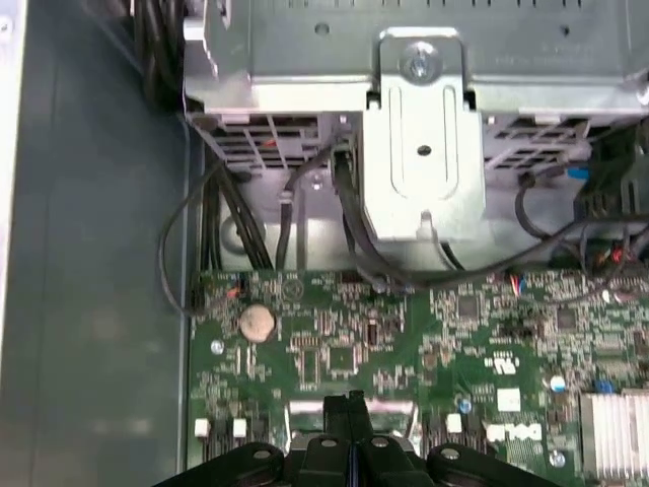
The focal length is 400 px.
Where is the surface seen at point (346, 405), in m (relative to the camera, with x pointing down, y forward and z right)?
(0.055, 0.140, 0.008)

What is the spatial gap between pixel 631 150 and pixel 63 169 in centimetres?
21.8

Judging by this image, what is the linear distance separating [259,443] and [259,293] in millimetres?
134

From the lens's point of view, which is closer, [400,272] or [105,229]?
[105,229]

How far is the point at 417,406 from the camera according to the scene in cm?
23.0

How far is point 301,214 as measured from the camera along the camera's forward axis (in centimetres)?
25.6

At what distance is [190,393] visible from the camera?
232 millimetres

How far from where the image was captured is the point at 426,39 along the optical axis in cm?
16.5

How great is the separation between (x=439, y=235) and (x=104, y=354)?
13.5cm

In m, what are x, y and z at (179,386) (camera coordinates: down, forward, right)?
(0.078, 0.225, -0.080)

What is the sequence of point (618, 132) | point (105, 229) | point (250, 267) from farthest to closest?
point (250, 267)
point (618, 132)
point (105, 229)

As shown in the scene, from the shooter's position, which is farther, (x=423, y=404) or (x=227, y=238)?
(x=227, y=238)

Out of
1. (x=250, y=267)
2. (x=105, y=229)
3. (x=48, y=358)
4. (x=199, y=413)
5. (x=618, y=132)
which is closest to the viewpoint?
(x=48, y=358)

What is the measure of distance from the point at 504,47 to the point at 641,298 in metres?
0.17

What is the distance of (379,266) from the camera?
18.4 centimetres

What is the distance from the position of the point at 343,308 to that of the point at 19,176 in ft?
0.55

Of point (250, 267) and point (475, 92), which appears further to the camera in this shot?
point (250, 267)

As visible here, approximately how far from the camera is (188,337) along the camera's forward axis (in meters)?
0.23

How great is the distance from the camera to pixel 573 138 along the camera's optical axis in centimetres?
19.5

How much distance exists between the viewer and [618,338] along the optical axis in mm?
233

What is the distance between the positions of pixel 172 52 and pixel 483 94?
0.13 meters

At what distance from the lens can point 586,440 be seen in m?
0.23

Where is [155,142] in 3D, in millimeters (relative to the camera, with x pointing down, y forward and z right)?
(-51, 195, -81)
